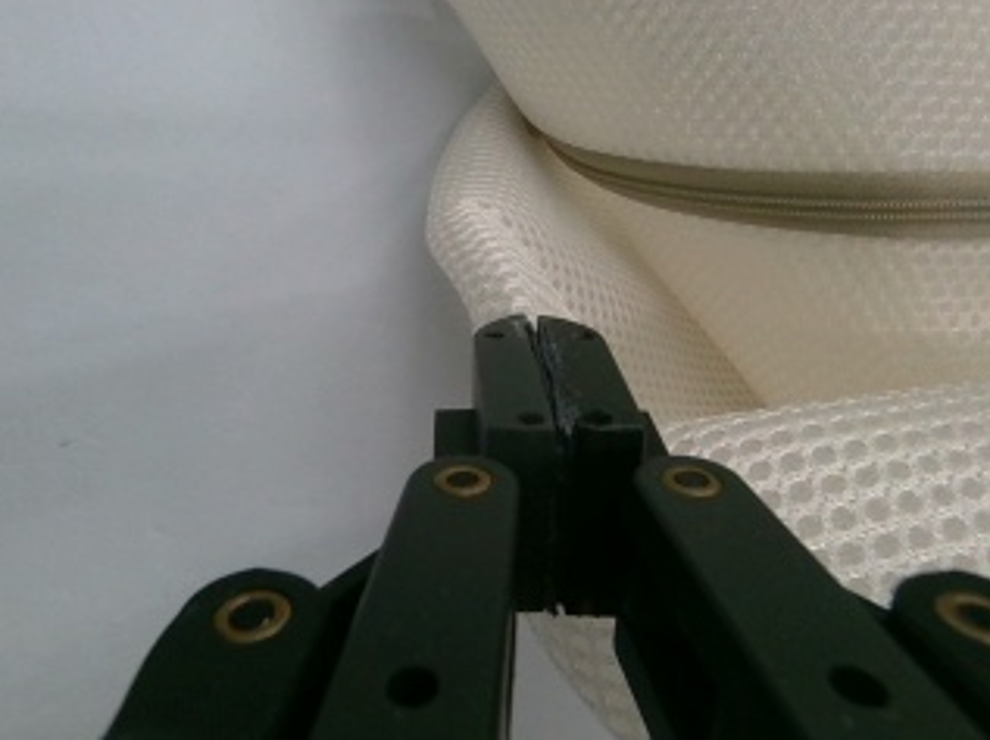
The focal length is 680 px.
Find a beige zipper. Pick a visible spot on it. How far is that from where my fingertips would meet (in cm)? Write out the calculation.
Where the fingertips would meet: pixel (526, 377), depth ≈ 11.2 cm
Beige zipper: pixel (891, 204), depth ≈ 16.0 cm
Forward = object depth - fingertip depth = 16.0 - 11.2 = 4.8 cm
Right of the fingertips ≈ 9.1 cm
Down from the fingertips ≈ -4.0 cm
Distance = √(forward² + right² + down²) = √(4.8² + 9.1² + (-4.0)²) = 11.0 cm
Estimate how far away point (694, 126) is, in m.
0.170
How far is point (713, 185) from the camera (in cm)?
17.5
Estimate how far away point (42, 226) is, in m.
0.147
